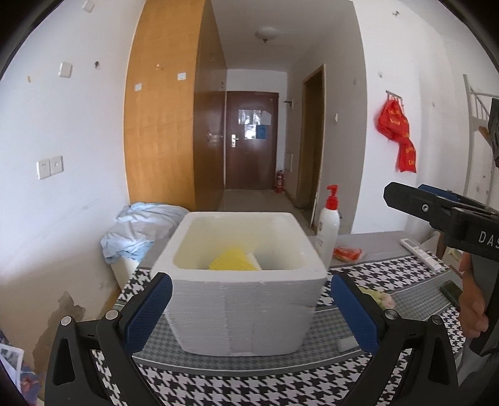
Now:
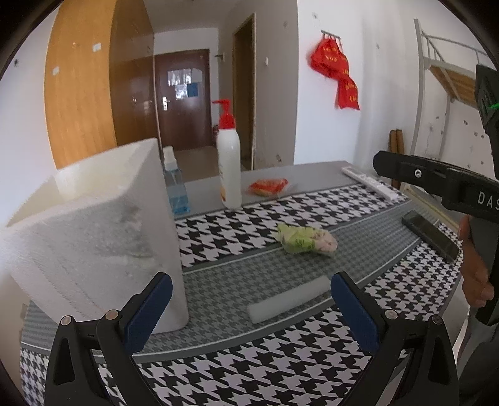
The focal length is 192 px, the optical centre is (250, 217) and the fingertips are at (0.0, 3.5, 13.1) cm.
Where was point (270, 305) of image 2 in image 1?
[351, 341]
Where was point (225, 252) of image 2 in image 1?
[320, 303]
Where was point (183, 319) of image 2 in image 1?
[298, 345]
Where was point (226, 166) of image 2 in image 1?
[326, 238]
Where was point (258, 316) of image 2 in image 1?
[343, 347]
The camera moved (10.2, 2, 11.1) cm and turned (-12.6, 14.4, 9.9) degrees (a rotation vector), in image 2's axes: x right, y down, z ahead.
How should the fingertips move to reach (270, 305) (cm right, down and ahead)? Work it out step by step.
In image 1: (351, 341)
Lens distortion: too large to triangulate
Depth by eye ≈ 19.6 cm
Right of the camera ≈ 2.2 cm
Down from the camera ≈ 9.8 cm
From the fingertips = (right, down, depth) - fingertips = (2.2, 9.8, 19.6) - (0.0, 3.5, 13.1) = (2.2, 6.3, 6.5) cm
Between the fingers? no
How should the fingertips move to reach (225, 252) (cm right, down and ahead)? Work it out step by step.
In image 1: (320, 303)
Lens distortion: too large to triangulate
Depth by eye ≈ 27.4 cm
Right of the camera ≈ -3.7 cm
Down from the camera ≈ 5.1 cm
From the fingertips = (right, down, depth) - fingertips = (-3.7, 5.1, 27.4) - (0.0, 3.5, 13.1) = (-3.7, 1.6, 14.3) cm
Between the fingers? no
